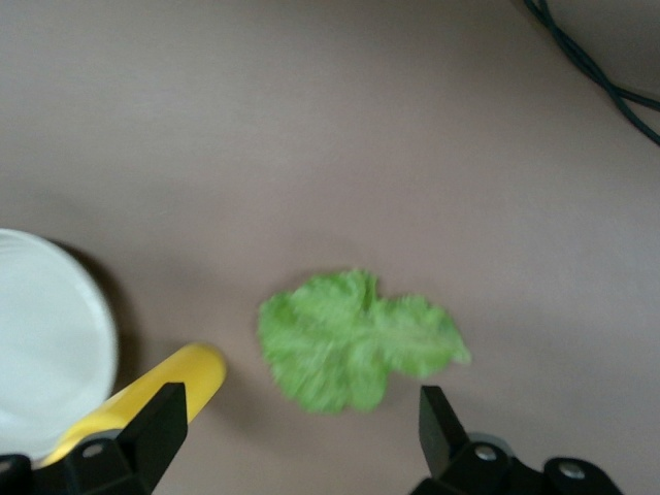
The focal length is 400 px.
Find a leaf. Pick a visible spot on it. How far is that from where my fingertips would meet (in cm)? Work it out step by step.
Where the fingertips would meet: at (306, 394), depth ≈ 16.4 cm
Leaf: at (333, 339), depth ≈ 32.4 cm
Forward = object depth - fingertip depth = 32.4 - 16.4 = 16.0 cm
Right of the fingertips ≈ 1.2 cm
Down from the fingertips ≈ 1.4 cm
Straight-line distance = √(forward² + right² + down²) = √(16.0² + 1.2² + 1.4²) = 16.1 cm
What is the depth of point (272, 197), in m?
0.327
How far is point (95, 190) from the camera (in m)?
0.339
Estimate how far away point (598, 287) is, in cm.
31.2
